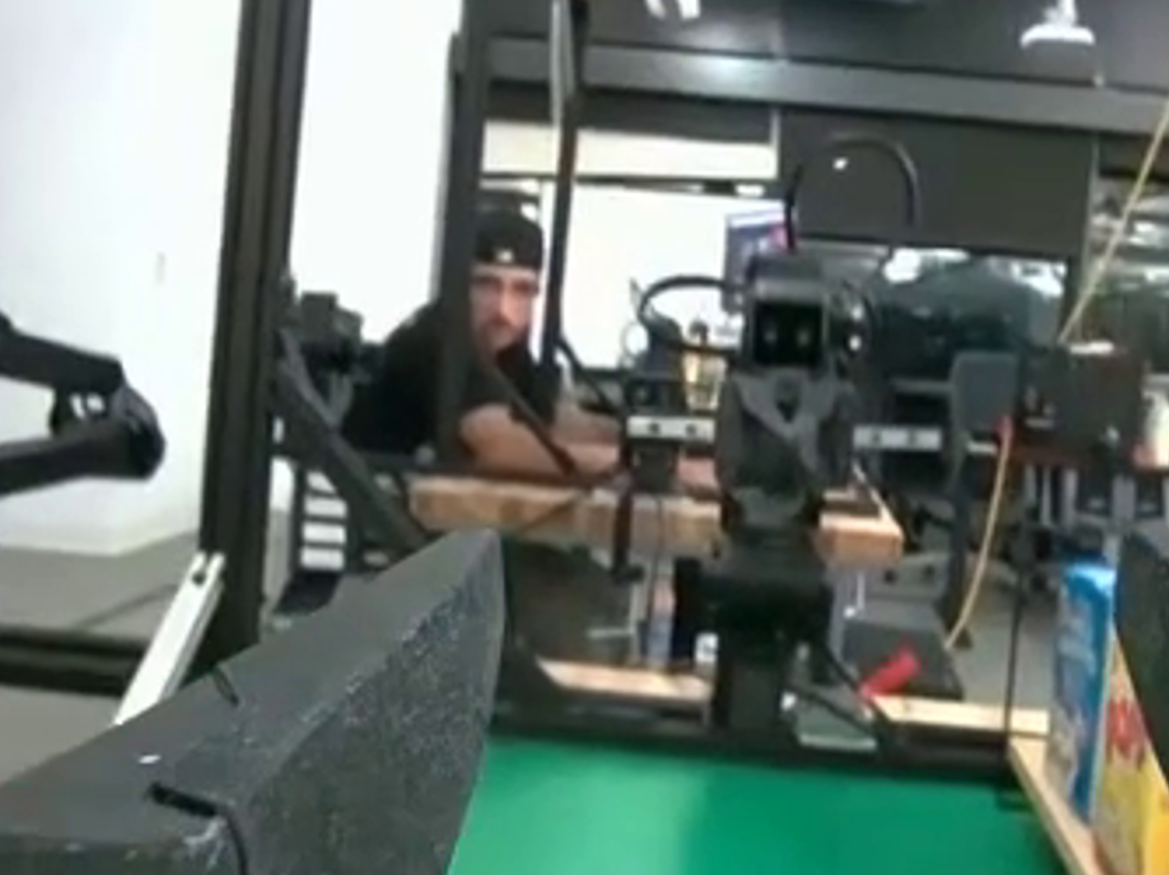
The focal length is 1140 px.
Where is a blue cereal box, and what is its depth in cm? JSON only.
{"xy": [1083, 596], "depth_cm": 60.6}
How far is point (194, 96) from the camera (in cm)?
411.2
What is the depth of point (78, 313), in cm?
409.3
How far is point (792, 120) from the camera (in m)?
4.645
